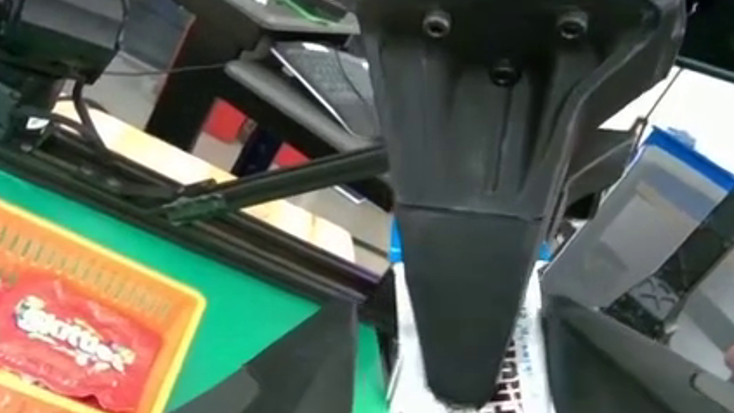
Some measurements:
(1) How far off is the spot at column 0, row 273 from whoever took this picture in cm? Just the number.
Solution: 32.7
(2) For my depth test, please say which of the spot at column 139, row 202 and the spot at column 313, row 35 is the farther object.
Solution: spot at column 313, row 35
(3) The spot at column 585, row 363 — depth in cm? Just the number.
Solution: 8.1
